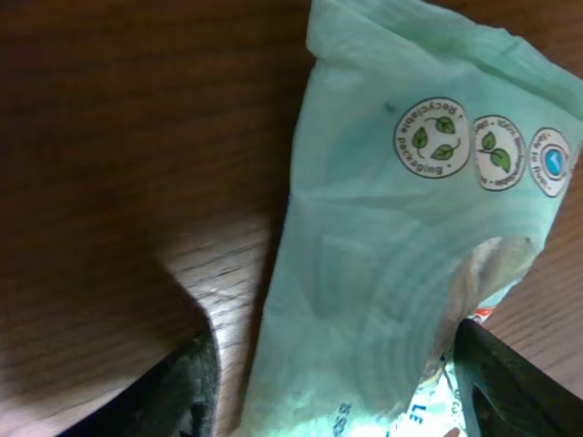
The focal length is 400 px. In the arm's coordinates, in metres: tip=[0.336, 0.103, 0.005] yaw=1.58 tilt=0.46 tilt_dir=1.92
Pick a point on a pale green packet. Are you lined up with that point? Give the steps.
Pale green packet: at (446, 117)
Spot straight below the gripper: (324, 361)
Offset right in the picture: about 0.018 m
Offset up in the picture: about 0.057 m
Picture right, in the arm's axes = (cos(yaw), sin(yaw)) = (cos(1.58), sin(1.58)) = (-0.009, 1.000)
Picture up, in the arm's axes = (-sin(yaw), cos(yaw)) = (-1.000, -0.009)
Move = offset right * picture right + offset up * picture up = 0.018 * (-0.009, 1.000) + 0.057 * (-1.000, -0.009) = (-0.057, 0.017) m
Goal = tip + move = (0.336, 0.103) + (-0.057, 0.017) = (0.279, 0.120) m
Distance to move = sqrt((-0.057)^2 + 0.017^2) = 0.059 m
Lined up (within 0.02 m)? 0.059 >= 0.02, so no
